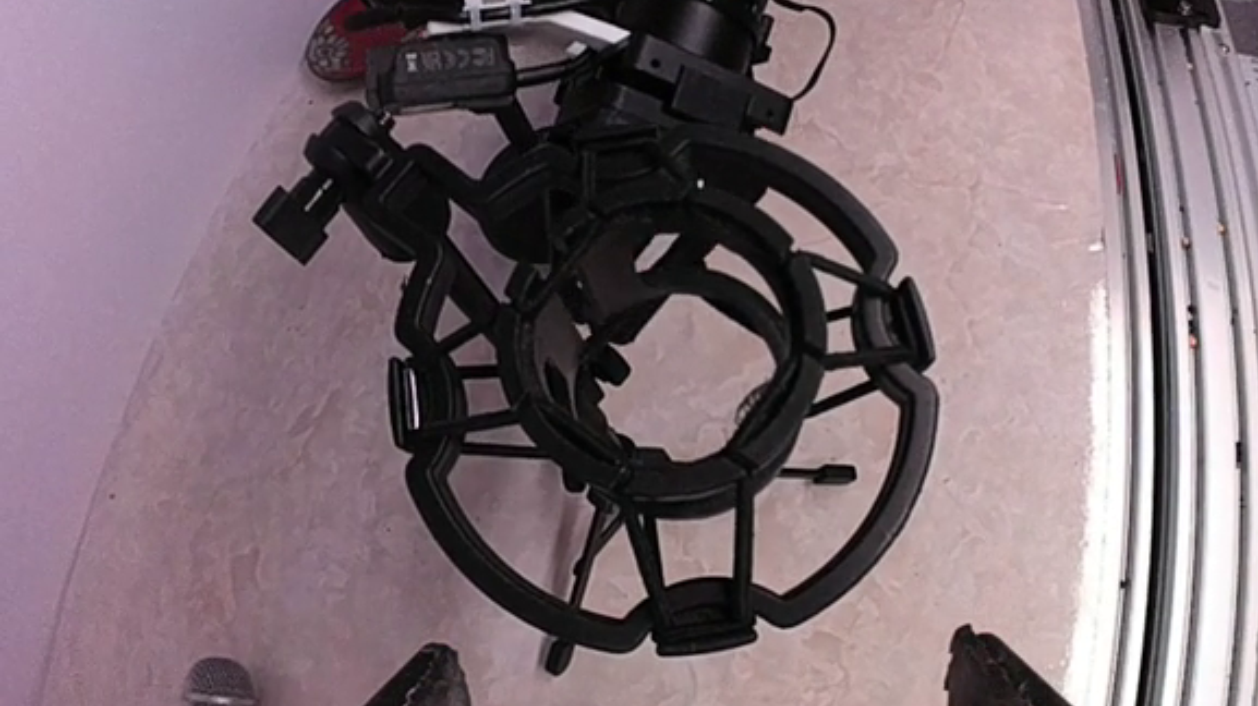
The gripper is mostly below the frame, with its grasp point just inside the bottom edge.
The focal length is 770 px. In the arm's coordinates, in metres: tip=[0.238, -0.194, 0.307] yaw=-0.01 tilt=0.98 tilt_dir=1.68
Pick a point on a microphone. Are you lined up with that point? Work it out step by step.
Microphone: at (221, 691)
Where the gripper would land if lowered straight down: (815, 687)
Gap right in the picture ≈ -0.333 m
Gap up in the picture ≈ -0.025 m
Picture right, in the arm's axes = (cos(yaw), sin(yaw)) = (cos(-0.01), sin(-0.01)) = (1.000, -0.010)
Picture up, in the arm's axes = (-sin(yaw), cos(yaw)) = (0.010, 1.000)
Move = gap right × picture right + gap up × picture up = -0.333 × (1.000, -0.010) + (-0.025) × (0.010, 1.000) = (-0.333, -0.022) m
Goal = tip + move = (0.238, -0.194) + (-0.333, -0.022) = (-0.095, -0.216) m
Length of the move = √((-0.333)² + (-0.022)²) = 0.334 m
Lined up (within 0.02 m)? 0.334 ≥ 0.02, so no
